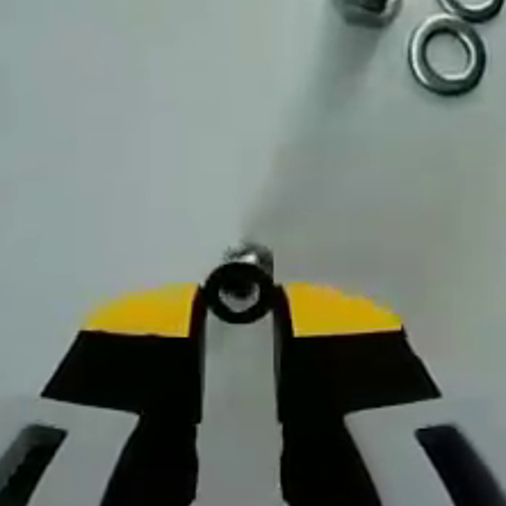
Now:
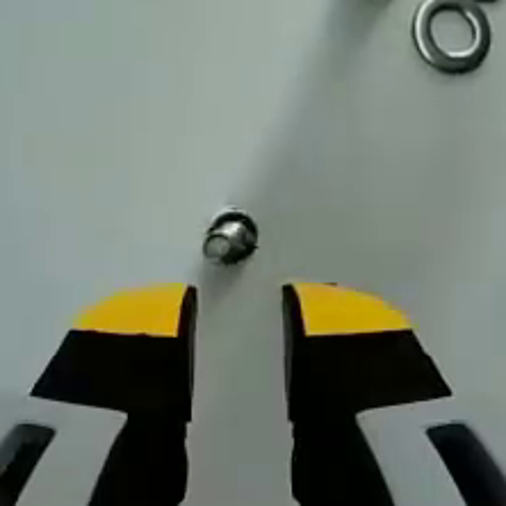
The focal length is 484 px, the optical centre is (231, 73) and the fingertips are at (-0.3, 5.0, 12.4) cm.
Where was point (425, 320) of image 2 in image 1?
[430, 330]
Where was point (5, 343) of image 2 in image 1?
[19, 357]
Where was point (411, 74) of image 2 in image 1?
[408, 97]
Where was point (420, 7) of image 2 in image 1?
[415, 33]
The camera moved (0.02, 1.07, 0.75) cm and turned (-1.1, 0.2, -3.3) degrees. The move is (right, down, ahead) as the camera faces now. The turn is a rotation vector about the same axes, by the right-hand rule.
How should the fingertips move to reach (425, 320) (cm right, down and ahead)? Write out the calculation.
In image 1: (430, 330)
Lens distortion: too large to triangulate
Estimated depth ≈ 16.1 cm
Right of the camera ≈ 7.6 cm
Down from the camera ≈ 9.7 cm
From the fingertips = (right, down, depth) - fingertips = (7.6, 9.7, 16.1) - (-0.3, 5.0, 12.4) = (7.9, 4.7, 3.7) cm
Between the fingers? no
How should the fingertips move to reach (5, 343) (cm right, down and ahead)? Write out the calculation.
In image 1: (19, 357)
Lens distortion: too large to triangulate
Estimated depth ≈ 17.3 cm
Right of the camera ≈ -10.0 cm
Down from the camera ≈ 11.9 cm
From the fingertips = (right, down, depth) - fingertips = (-10.0, 11.9, 17.3) - (-0.3, 5.0, 12.4) = (-9.7, 6.9, 4.9) cm
Between the fingers? no
